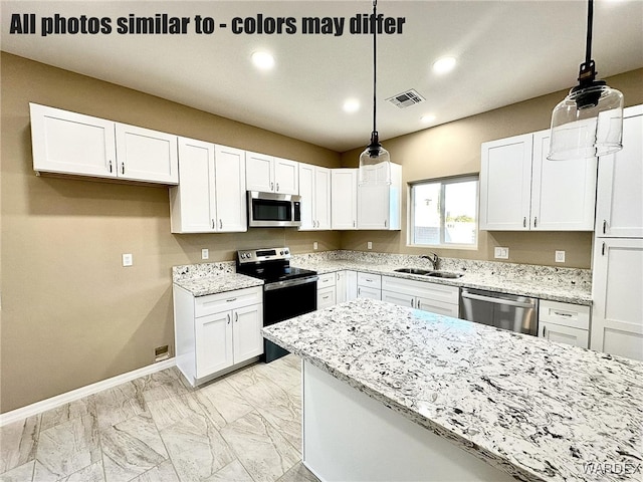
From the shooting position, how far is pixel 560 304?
2229mm

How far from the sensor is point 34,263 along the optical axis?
2.14 meters

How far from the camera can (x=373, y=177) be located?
1.90 meters

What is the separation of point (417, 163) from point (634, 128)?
2.04 metres

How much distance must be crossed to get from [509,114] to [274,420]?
368 centimetres

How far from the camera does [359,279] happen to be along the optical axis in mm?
3730

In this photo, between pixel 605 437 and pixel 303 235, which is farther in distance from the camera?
pixel 303 235

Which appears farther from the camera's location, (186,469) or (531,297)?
(531,297)

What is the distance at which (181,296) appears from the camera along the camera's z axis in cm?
271

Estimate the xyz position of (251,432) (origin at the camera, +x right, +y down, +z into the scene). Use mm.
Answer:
(-506, 1386, 1983)

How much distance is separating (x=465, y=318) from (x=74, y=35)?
3.85 metres

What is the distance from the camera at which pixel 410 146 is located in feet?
12.5

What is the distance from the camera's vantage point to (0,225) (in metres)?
2.01

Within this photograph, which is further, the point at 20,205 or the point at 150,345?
the point at 150,345

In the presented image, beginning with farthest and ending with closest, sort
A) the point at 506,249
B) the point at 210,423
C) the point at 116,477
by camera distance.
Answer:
1. the point at 506,249
2. the point at 210,423
3. the point at 116,477

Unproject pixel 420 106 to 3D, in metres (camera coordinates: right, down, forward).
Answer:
(1.06, -1.44, 2.94)

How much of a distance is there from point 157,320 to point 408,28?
3.29m

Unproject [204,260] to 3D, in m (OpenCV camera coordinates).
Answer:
(-1.33, 0.22, 3.10)

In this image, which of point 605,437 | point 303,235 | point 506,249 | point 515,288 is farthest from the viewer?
point 303,235

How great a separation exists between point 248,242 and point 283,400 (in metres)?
1.87

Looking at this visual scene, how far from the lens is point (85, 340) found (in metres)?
2.38

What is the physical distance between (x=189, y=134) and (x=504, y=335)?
3.25m

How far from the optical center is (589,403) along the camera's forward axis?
854mm
